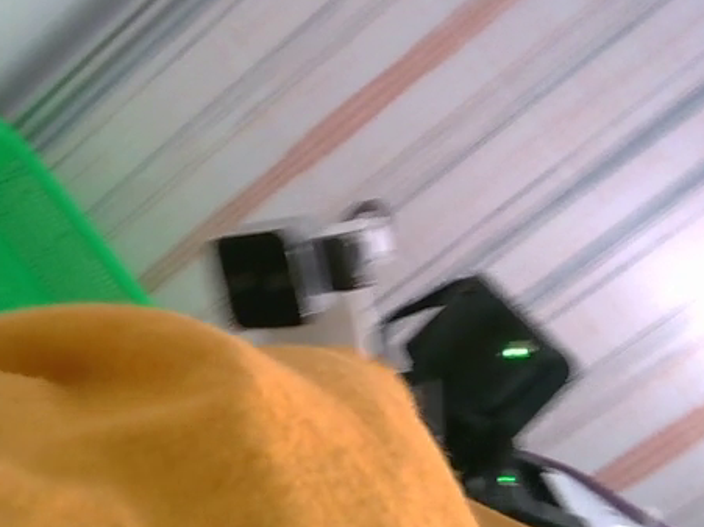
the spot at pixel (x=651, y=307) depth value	0.725m.
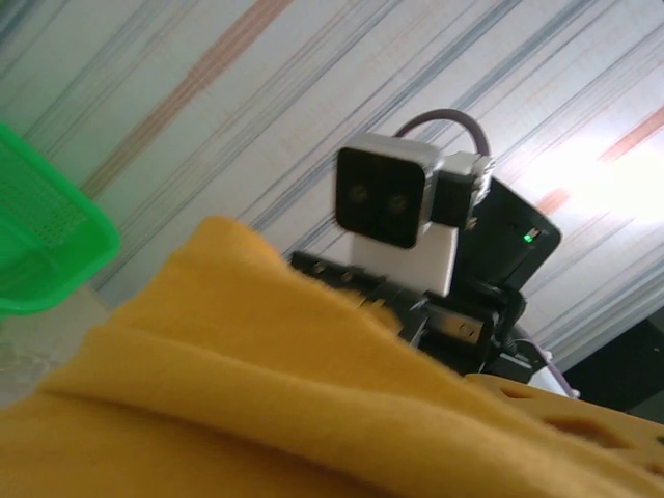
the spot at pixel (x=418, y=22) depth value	0.598m.
